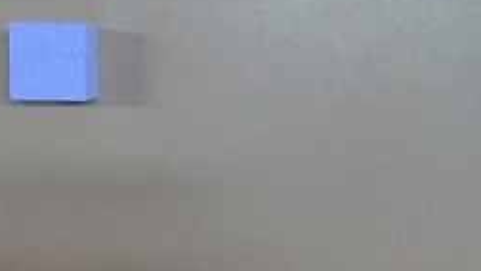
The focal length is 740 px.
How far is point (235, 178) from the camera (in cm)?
65.1
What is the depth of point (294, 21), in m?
0.626
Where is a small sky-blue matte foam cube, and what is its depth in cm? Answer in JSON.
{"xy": [52, 56], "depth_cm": 57.8}
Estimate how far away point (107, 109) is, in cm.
64.4
